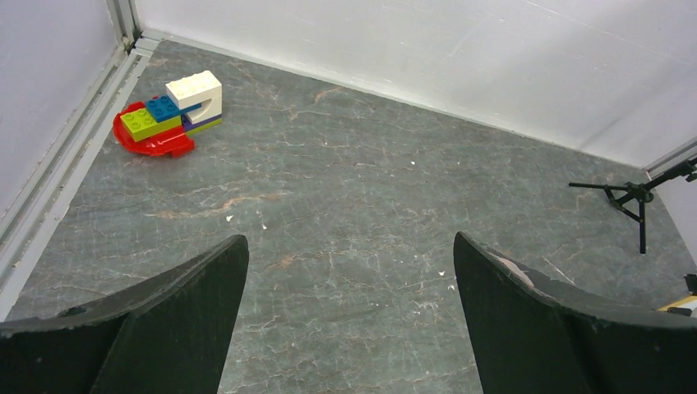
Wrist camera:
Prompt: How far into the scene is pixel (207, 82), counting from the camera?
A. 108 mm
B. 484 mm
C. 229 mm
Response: B

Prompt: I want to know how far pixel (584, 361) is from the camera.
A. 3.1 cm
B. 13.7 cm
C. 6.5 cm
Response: C

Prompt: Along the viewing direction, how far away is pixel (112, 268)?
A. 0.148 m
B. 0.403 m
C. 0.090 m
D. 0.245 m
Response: B

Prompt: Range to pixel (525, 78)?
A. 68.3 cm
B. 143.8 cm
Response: A

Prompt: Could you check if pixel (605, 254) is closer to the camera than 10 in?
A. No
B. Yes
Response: A

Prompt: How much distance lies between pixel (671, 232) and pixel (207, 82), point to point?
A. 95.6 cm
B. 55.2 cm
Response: A

